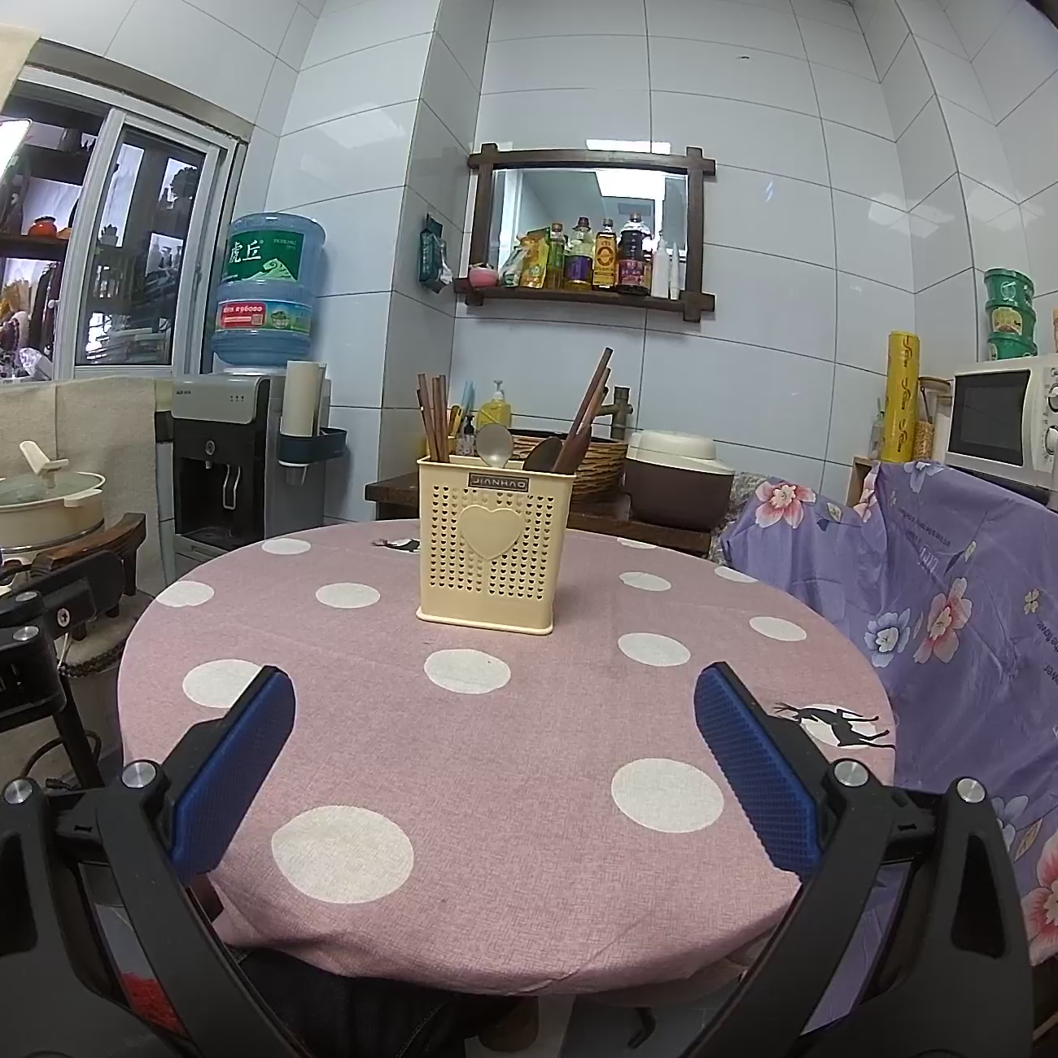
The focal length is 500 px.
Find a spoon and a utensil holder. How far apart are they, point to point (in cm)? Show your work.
Spoon: pixel (491, 439), depth ≈ 47.4 cm
Utensil holder: pixel (491, 526), depth ≈ 45.4 cm
Offset in the image plane ≈ 8.4 cm
Depth offset = 47.4 - 45.4 = 2.0 cm
Distance = √(offset in the image plane² + depth offset²) = √(8.4² + 2.0²) = 8.6 cm
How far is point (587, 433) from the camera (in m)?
0.474
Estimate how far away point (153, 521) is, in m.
1.086
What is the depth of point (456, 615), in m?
0.484
